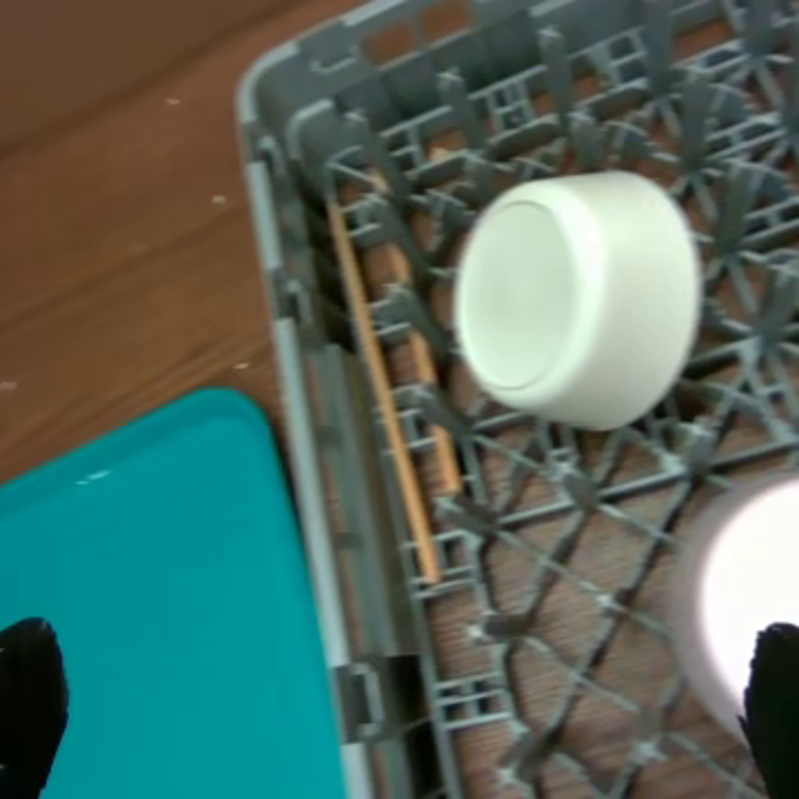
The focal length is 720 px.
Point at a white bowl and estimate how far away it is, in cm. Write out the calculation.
Pixel: (580, 269)
Opposite edges: (578, 176), (578, 425)
Size in the image = 425 - 176 = 249 px
Actual size ≈ 10.3 cm
Distance from the camera = focal length × actual size / size in the image = 720 × 10.3 / 249 = 29.8 cm
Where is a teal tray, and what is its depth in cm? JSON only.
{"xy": [136, 544], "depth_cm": 45.5}
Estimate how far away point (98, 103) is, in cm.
58.9
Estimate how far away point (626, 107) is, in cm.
41.8
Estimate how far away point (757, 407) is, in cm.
33.5
